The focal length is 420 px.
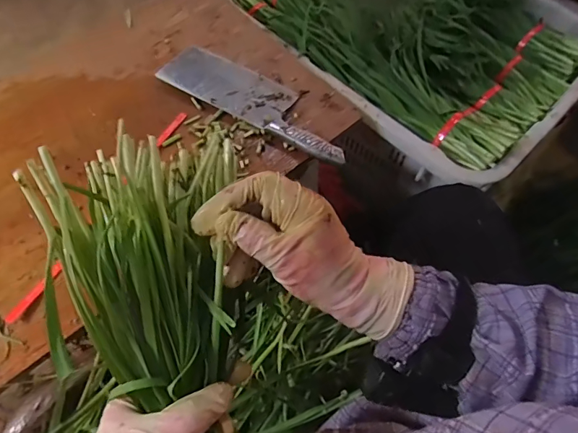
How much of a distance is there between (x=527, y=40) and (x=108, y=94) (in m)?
0.686

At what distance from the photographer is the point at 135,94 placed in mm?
615

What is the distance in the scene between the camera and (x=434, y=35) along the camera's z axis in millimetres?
687

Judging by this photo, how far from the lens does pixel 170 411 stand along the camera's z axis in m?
0.271

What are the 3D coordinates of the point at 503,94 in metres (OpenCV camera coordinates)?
(0.350, -0.200, 0.679)

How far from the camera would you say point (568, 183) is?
31.39 inches

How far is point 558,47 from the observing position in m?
0.657

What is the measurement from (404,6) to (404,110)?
8.48 inches

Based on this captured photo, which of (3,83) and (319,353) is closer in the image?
(319,353)

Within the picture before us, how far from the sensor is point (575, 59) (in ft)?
2.125

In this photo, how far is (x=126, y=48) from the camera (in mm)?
656

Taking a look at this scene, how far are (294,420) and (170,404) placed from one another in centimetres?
24.9

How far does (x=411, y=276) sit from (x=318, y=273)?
0.070m

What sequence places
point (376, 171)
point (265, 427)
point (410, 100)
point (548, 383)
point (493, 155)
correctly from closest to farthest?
point (548, 383)
point (265, 427)
point (493, 155)
point (410, 100)
point (376, 171)

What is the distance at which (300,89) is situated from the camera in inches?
24.58

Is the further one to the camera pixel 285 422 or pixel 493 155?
pixel 493 155

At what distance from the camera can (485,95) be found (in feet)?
2.256

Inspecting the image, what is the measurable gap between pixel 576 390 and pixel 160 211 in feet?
0.971

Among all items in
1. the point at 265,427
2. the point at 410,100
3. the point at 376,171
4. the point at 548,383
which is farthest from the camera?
the point at 376,171

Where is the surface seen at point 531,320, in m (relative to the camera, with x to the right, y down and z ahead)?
(0.165, 0.071, 0.283)

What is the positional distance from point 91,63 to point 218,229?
49.8 centimetres

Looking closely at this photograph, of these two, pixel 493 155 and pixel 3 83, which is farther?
pixel 3 83

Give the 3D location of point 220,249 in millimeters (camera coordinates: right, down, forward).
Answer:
(-49, 23, 296)
